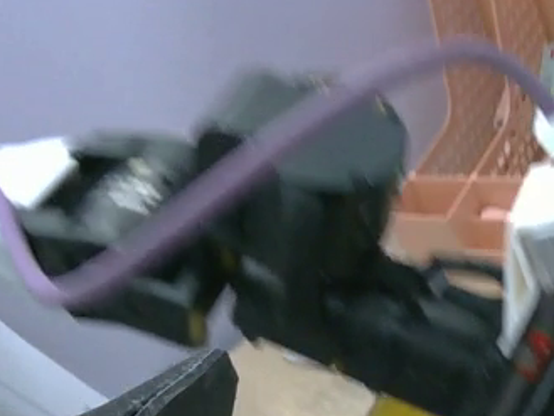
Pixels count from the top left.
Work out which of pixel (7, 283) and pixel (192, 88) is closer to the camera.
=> pixel (7, 283)
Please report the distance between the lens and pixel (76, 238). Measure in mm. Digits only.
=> 306
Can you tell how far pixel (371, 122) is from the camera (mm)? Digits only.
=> 258
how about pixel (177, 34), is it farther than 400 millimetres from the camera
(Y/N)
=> Y
